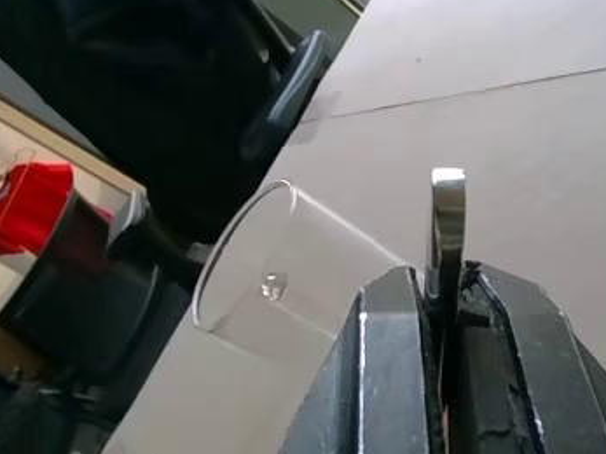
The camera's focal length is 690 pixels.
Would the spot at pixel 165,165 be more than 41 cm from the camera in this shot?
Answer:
yes
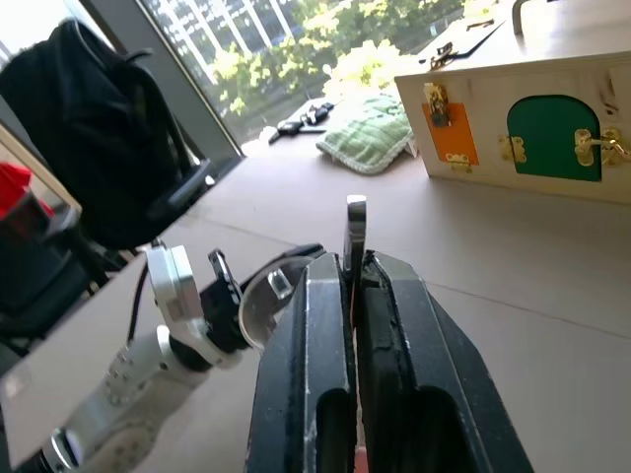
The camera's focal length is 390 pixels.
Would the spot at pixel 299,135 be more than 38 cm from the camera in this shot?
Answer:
yes
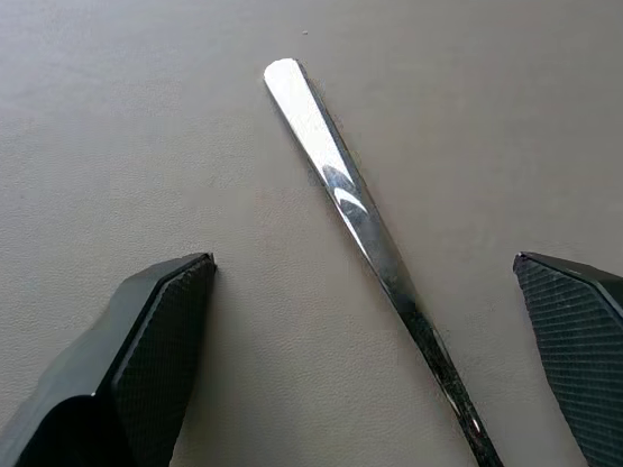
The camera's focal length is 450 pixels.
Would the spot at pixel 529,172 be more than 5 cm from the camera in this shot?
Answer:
yes
